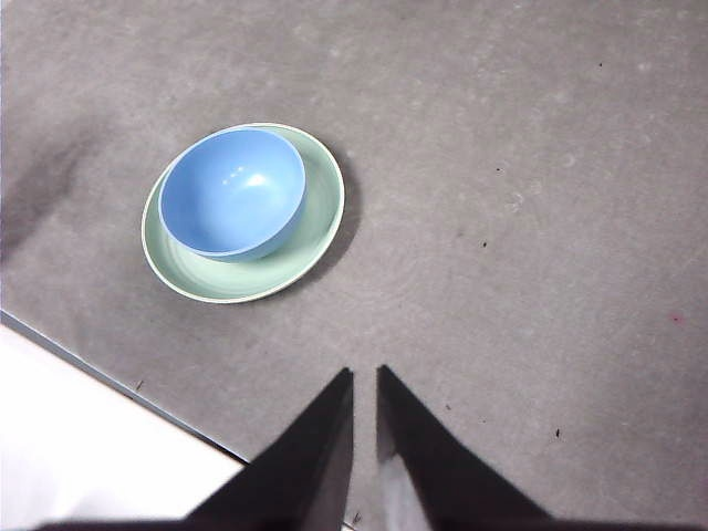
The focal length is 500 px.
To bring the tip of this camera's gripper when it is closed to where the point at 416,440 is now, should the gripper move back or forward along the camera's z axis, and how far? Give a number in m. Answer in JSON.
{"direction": "back", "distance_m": 0.037}

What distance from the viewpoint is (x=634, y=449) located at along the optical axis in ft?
1.190

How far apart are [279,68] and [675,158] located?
423 mm

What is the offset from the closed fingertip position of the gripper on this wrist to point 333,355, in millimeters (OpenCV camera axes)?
(-26, 48, 300)

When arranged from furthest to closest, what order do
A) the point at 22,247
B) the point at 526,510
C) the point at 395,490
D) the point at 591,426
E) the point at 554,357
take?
the point at 22,247, the point at 554,357, the point at 591,426, the point at 395,490, the point at 526,510

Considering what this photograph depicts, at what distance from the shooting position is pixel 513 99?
51.3cm

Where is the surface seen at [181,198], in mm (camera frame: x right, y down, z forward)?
(-169, -61, 467)

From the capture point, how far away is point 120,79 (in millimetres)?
613

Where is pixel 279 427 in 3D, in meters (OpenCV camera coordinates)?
(-0.068, 0.133, 0.406)

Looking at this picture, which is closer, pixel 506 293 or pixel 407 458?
pixel 407 458

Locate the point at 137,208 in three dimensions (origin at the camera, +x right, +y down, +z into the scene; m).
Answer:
(-0.235, -0.058, 0.524)

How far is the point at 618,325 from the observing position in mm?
402

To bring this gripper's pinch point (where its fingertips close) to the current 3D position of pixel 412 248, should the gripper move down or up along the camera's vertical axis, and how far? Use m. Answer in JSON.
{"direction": "up", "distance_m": 0.044}

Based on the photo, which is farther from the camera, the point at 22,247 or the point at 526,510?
the point at 22,247

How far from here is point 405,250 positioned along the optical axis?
45.5cm

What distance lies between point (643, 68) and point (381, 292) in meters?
0.355

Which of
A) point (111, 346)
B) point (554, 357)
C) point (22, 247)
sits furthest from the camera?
point (22, 247)

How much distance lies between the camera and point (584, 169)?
0.467 meters

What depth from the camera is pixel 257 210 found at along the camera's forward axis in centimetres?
48.5

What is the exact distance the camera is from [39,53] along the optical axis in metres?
0.659

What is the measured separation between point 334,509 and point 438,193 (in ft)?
1.338

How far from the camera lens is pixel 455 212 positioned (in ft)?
1.527

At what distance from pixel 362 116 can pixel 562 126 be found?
202 mm

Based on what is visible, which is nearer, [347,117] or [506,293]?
[506,293]

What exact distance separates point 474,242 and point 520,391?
134mm

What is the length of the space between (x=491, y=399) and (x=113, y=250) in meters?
0.390

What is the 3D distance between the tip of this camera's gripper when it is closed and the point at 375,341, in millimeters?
303
